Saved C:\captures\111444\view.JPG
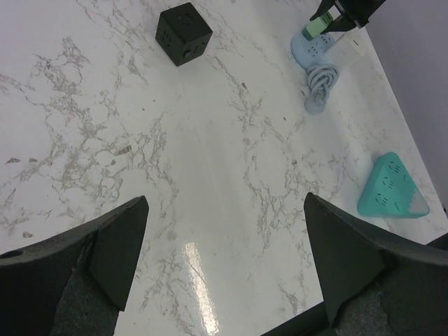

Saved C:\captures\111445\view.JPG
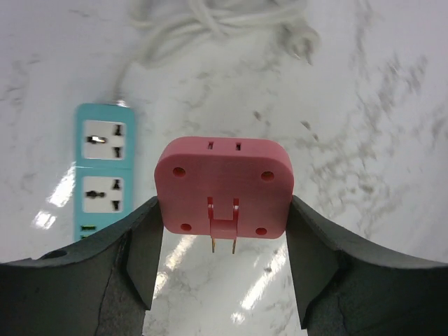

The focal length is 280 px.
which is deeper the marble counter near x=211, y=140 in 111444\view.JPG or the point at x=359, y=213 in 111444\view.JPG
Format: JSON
{"estimate": "point at x=359, y=213 in 111444\\view.JPG"}
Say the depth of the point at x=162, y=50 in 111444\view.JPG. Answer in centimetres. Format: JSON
{"estimate_cm": 44.5}
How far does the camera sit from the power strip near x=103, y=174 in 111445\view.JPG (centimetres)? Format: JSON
{"estimate_cm": 24.5}
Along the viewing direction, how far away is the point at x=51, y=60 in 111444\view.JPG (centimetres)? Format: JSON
{"estimate_cm": 37.5}
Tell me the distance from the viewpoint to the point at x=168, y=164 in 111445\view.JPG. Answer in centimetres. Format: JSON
{"estimate_cm": 12.1}
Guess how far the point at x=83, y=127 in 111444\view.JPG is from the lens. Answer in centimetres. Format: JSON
{"estimate_cm": 36.7}
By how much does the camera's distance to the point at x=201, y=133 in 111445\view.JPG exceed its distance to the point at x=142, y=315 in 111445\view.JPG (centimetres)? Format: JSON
{"estimate_cm": 18.5}
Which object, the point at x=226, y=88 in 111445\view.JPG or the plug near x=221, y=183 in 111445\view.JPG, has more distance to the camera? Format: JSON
{"estimate": "point at x=226, y=88 in 111445\\view.JPG"}
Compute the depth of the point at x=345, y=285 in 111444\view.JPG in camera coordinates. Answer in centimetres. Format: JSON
{"estimate_cm": 9.5}
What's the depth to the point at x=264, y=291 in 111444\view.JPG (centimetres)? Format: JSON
{"estimate_cm": 40.1}
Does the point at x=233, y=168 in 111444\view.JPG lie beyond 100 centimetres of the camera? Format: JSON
{"estimate": false}
